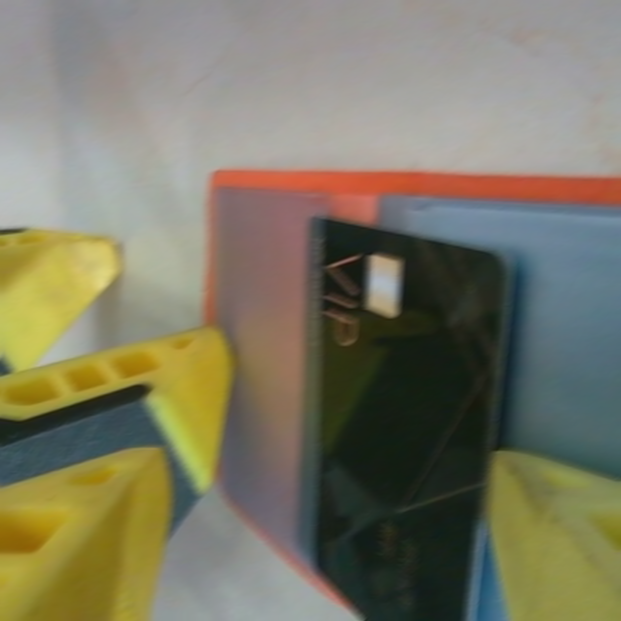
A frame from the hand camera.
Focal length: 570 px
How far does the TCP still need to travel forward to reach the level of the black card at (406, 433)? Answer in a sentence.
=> Depth-wise, along the approach, the black card at (406, 433) lies in front of the fingers by 1.7 cm.
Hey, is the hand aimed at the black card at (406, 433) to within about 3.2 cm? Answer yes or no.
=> yes
